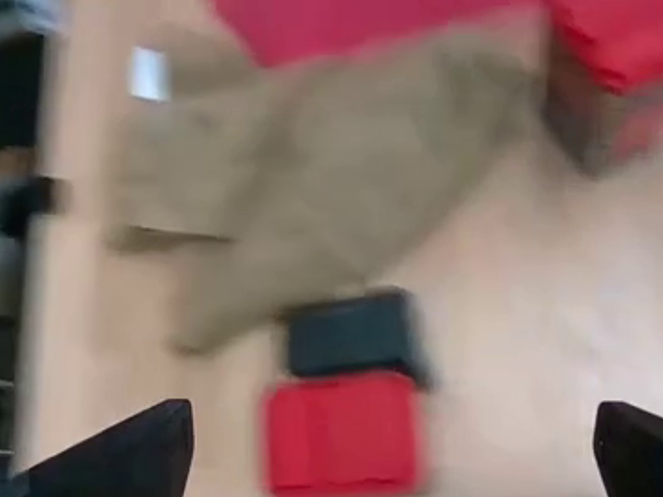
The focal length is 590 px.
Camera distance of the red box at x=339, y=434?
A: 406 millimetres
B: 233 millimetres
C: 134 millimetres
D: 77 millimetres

B: 233 millimetres

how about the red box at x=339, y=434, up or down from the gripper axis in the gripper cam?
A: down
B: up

A: down

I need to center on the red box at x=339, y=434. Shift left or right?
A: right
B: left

B: left

